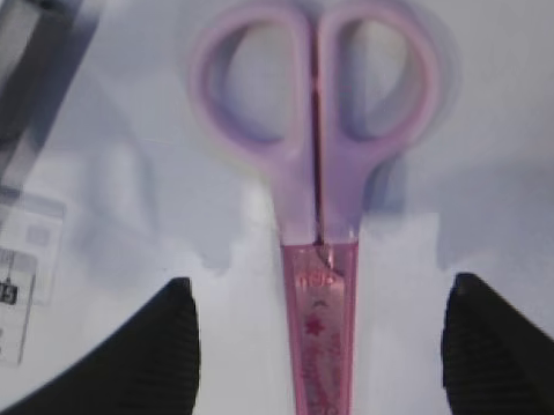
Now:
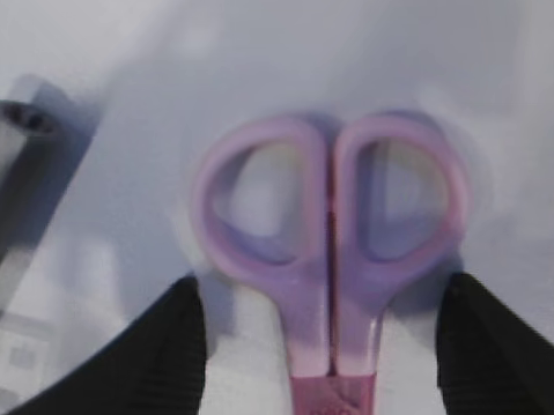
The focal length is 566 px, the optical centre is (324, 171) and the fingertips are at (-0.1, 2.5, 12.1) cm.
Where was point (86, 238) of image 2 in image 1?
[95, 120]
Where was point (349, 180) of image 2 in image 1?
[332, 60]
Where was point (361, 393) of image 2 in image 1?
[345, 261]
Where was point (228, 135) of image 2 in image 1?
[222, 15]
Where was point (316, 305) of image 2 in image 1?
[303, 180]
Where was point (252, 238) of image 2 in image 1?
[245, 118]
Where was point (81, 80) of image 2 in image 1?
out of view
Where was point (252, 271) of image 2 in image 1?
[245, 147]
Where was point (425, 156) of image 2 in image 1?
[399, 38]
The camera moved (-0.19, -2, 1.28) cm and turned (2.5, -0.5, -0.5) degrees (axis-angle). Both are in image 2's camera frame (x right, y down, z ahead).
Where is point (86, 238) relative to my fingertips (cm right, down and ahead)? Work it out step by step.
In image 1: (95, 120)
Lens distortion: small
With the camera's turn undone = (95, 120) rotated by (-2.5, 0.5, 0.5) degrees = (102, 143)
Shift in y = 143 − 238 = -95 px
Pixels from centre = 143 − 171 = -28 px
Depth = (focal length × move down − pixels from centre × move ahead) / shift = (566 × (-2) − (-28) × 1.28) / (-95) = (-1132 − (-35.84)) / (-95) = -1096.16 / (-95) = 11.5 cm
Right of the camera = (x − centre x) × depth / focal length = (86 − 324) × 11.5 / 566 = -4.8 cm
Down from the camera = (y − centre y) × depth / focal length = (238 − 171) × 11.5 / 566 = 1.4 cm
Offset = (right, down, depth) − fingertips = (-4.8, 1.4, 11.5) − (-0.1, 2.5, 12.1) = (-4.7, -1.1, -0.6) cm
Would the fingertips close on that exact spot? maybe
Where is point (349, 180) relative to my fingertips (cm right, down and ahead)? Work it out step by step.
In image 1: (332, 60)
Lens distortion: small
With the camera's turn undone = (332, 60) rotated by (-2.5, 0.5, 0.5) degrees = (338, 86)
Shift in y = 86 − 180 = -94 px
Pixels from centre = 86 − 171 = -85 px
Depth = (focal length × move down − pixels from centre × move ahead) / shift = (566 × (-2) − (-85) × 1.28) / (-94) = (-1132 − (-108.8)) / (-94) = -1023.2 / (-94) = 10.9 cm
Right of the camera = (x − centre x) × depth / focal length = (349 − 324) × 10.9 / 566 = 0.5 cm
Down from the camera = (y − centre y) × depth / focal length = (180 − 171) × 10.9 / 566 = 0.2 cm
Offset = (right, down, depth) − fingertips = (0.5, 0.2, 10.9) − (-0.1, 2.5, 12.1) = (0.6, -2.3, -1.2) cm
Would the fingertips close on that exact spot? no
